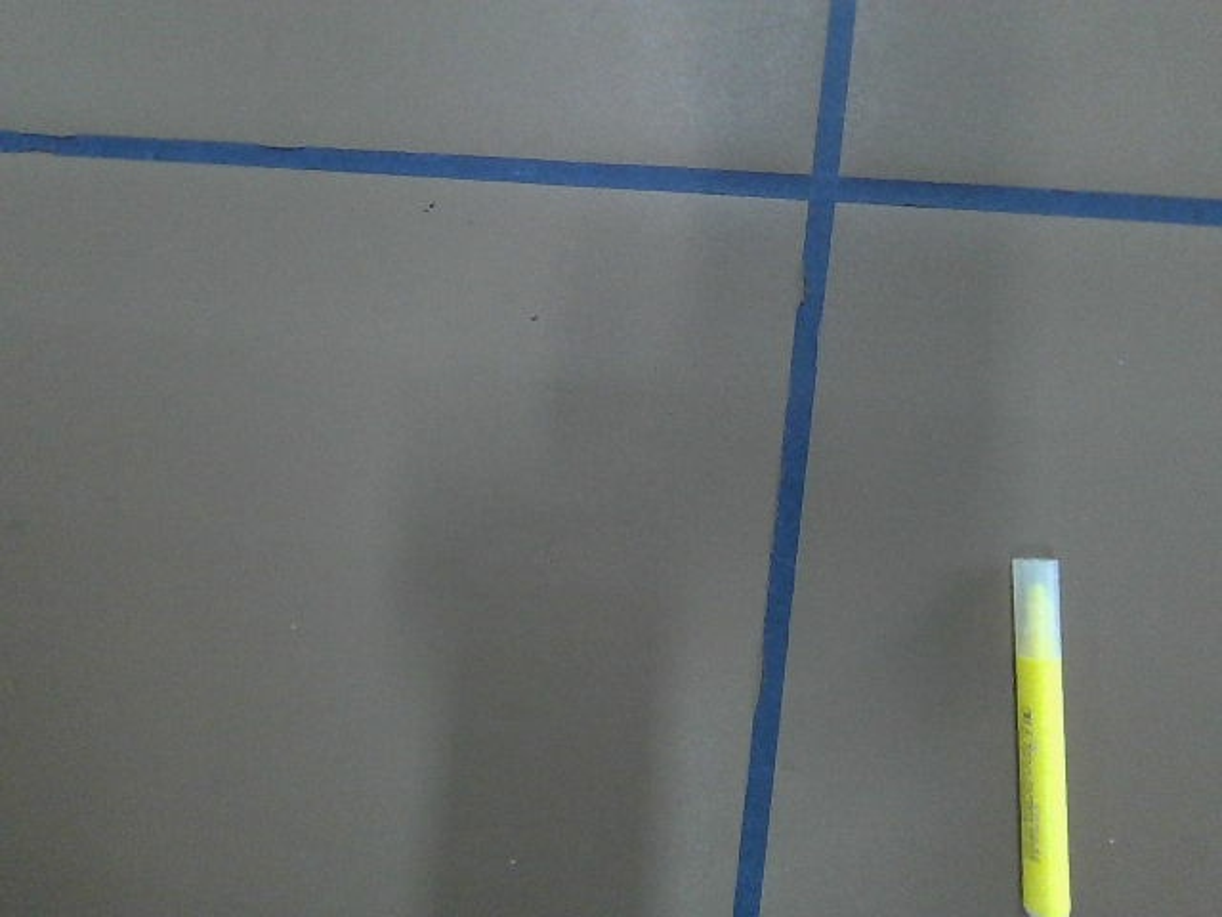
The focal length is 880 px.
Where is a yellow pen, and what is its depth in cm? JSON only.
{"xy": [1037, 577], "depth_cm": 32.7}
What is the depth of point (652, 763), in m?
0.35
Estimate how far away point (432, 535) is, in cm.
36.3
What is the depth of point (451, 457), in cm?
36.3
